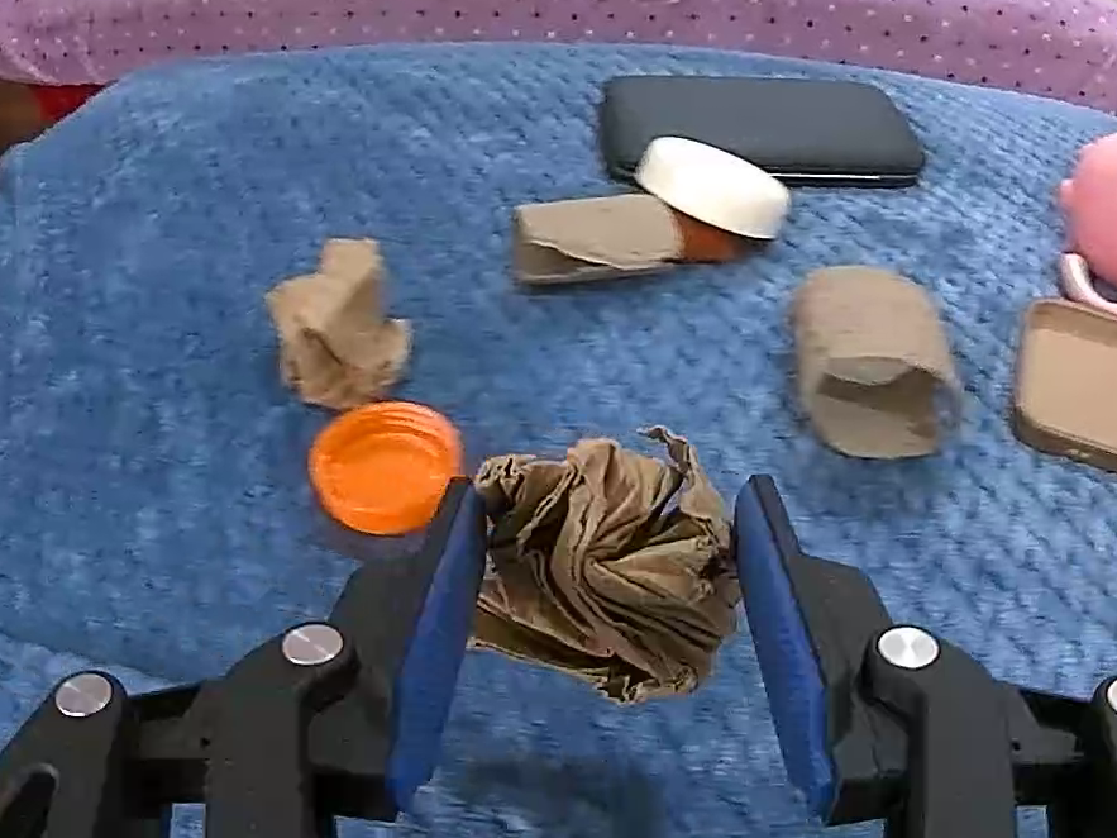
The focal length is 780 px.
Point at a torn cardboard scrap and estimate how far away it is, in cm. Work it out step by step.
Position in the image: (338, 327)
Edges: (314, 269), (366, 403)
Size in pixels = √((366 - 314)² + (403 - 269)²) = 144 px
True size ≈ 4.2 cm
Distance from the camera = focal length × true size / size in pixels = 780 × 4.2 / 144 = 22.8 cm
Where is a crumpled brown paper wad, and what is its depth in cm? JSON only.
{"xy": [600, 574], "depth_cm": 11.2}
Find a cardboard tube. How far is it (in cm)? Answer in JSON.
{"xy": [873, 365], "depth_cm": 20.2}
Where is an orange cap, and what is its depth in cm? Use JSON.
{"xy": [385, 466], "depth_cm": 20.8}
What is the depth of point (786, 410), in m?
0.23
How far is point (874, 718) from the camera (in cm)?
6.8
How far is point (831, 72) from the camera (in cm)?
43.4
